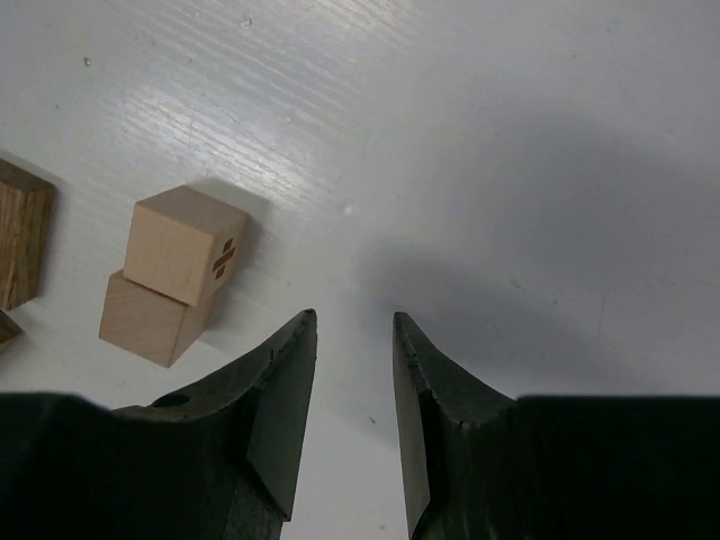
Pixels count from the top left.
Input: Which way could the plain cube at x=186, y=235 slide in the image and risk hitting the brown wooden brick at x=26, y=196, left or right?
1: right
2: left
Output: 2
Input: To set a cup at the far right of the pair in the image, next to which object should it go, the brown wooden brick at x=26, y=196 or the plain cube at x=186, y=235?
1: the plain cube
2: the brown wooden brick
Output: 1
